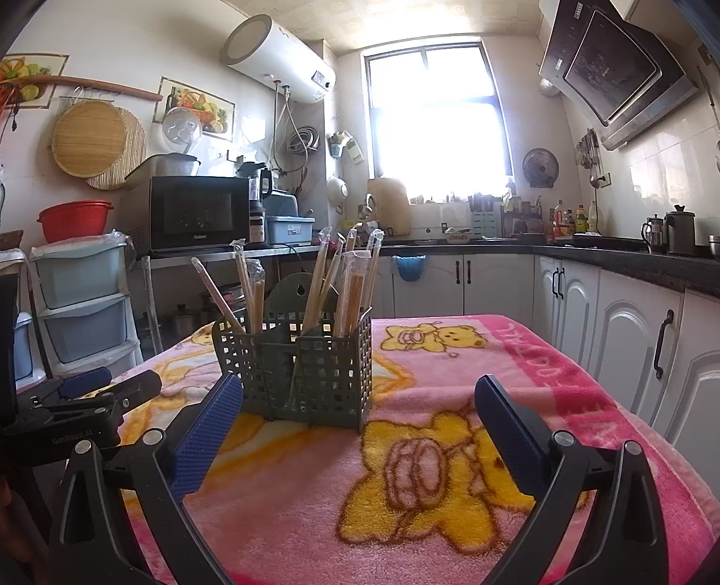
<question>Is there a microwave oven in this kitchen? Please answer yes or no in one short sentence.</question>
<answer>Yes, there is a microwave oven in the kitchen.</answer>
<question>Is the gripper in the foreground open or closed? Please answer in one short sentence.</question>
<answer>The gripper is open.</answer>
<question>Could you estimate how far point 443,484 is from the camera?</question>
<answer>7.4 in.</answer>
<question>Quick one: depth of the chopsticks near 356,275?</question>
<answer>8.8 in.</answer>
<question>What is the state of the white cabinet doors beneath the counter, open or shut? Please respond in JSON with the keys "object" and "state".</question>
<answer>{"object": "white cabinet doors", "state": "shut"}</answer>
